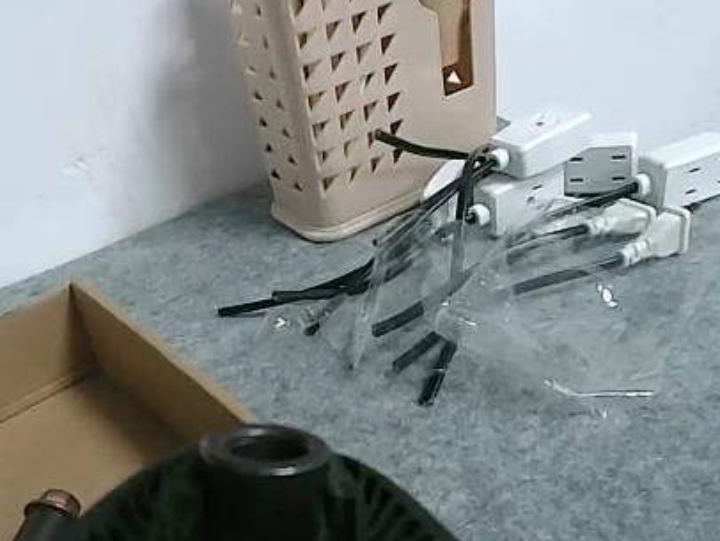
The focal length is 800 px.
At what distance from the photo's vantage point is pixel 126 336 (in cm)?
31.4

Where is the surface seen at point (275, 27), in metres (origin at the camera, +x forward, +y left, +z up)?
(0.402, 0.042, 0.120)

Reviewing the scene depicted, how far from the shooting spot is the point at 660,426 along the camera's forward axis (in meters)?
0.296

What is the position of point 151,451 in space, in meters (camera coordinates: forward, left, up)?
(0.312, 0.083, -0.072)

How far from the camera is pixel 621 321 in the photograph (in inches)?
13.92

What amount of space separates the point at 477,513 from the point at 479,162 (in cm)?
21.1

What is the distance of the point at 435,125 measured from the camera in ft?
1.542

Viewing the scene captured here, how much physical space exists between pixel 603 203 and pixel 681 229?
42 mm

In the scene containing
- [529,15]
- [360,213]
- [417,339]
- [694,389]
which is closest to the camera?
[694,389]

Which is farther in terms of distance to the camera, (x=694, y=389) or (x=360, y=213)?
(x=360, y=213)

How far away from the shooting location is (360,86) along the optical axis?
43.1 cm

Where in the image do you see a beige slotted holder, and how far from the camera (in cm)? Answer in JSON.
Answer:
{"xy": [362, 54], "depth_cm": 42.5}

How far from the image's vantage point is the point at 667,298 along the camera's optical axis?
365mm

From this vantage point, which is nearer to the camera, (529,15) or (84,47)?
(84,47)

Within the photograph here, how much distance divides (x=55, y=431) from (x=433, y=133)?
0.267 m

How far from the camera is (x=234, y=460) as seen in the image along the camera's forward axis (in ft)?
0.365

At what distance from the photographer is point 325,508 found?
11.4 centimetres

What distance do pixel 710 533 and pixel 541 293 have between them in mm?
142
